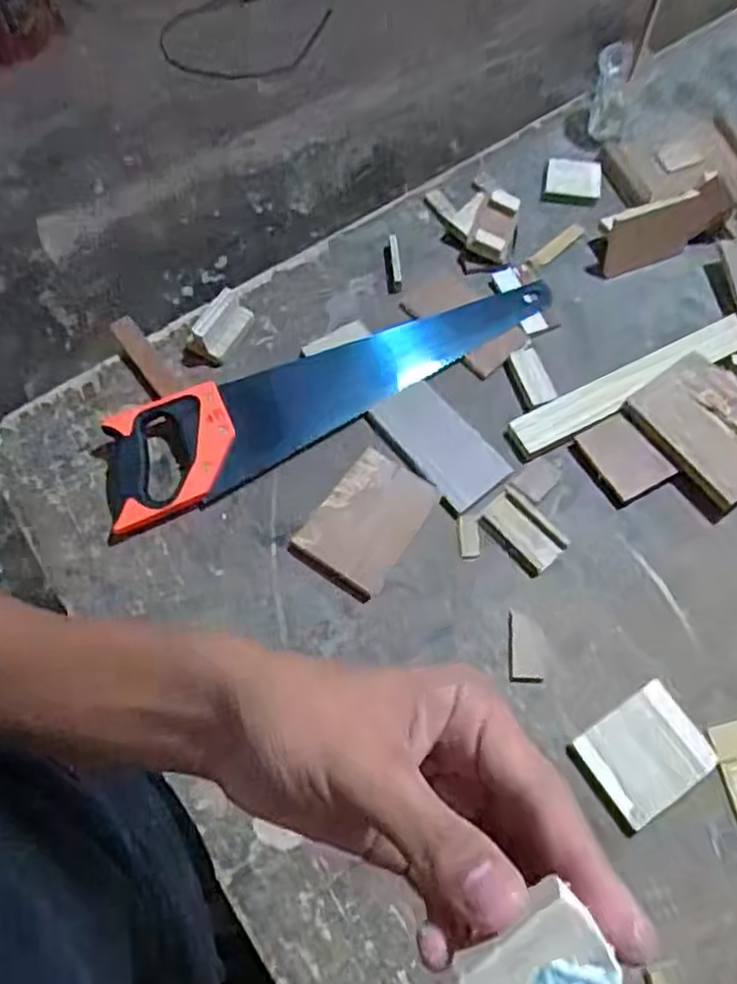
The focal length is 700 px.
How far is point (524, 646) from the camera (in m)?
0.65
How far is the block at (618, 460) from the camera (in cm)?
71.1
